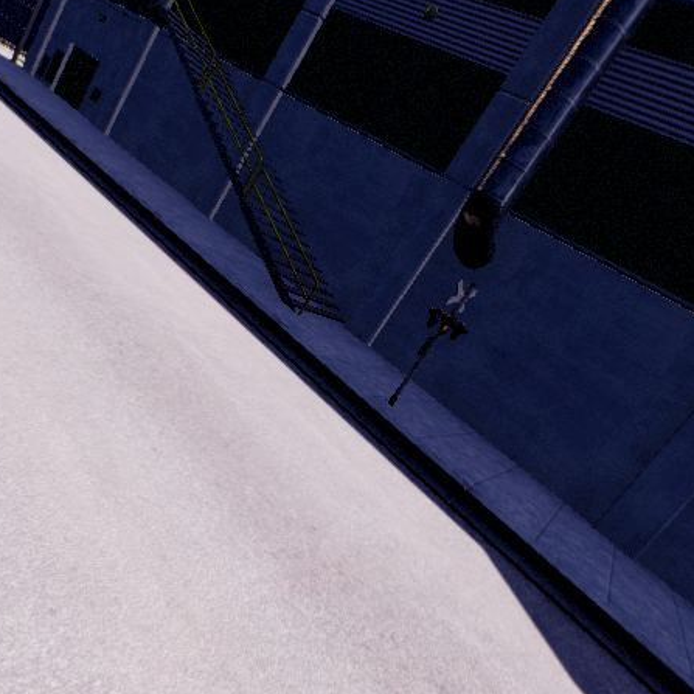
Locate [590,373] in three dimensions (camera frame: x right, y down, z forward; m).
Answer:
(5.55, 0.61, 11.26)

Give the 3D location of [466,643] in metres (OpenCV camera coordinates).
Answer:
(1.16, 2.88, 4.75)

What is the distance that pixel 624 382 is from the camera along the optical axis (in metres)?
10.9

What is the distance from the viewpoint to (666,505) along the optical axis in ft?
33.0

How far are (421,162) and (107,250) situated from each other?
862cm

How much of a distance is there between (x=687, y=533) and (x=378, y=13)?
16147 millimetres

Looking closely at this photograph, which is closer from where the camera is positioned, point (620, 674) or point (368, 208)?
point (620, 674)

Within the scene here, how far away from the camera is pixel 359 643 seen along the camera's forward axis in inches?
154

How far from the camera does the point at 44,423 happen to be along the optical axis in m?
4.07

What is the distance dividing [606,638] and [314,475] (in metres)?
4.56

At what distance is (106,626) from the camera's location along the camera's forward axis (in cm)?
286

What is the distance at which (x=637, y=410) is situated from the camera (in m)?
10.7

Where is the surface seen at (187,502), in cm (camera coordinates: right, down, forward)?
(-136, 133, 422)

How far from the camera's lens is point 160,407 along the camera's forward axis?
5.32 meters

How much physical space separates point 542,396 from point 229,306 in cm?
748

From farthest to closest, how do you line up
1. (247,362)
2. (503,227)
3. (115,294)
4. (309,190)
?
(309,190) → (503,227) → (247,362) → (115,294)

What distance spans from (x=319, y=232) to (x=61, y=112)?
40.1 feet

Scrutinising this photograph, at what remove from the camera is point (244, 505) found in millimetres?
4649

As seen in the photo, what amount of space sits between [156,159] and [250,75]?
5.10 meters

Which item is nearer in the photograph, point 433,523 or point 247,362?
point 433,523

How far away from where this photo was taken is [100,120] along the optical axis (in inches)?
853

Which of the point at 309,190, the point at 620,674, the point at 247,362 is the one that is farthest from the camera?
the point at 309,190

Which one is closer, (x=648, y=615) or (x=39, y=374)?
(x=39, y=374)
